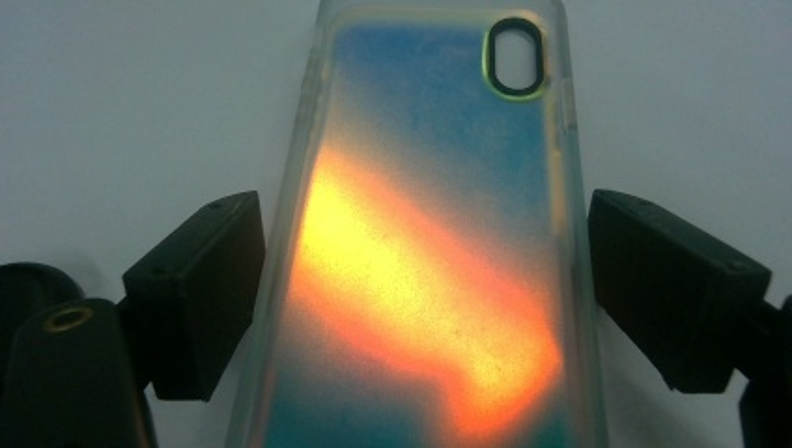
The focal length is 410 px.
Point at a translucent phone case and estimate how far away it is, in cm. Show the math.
Pixel: (434, 243)
Endpoints: (275, 224), (585, 224)
Size in pixels = 585 - 275 = 310 px
True size ≈ 6.8 cm
Depth = focal length × true size / size in pixels = 410 × 6.8 / 310 = 9.0 cm
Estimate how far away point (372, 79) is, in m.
0.101
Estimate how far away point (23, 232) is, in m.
0.104
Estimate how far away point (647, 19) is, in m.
0.136
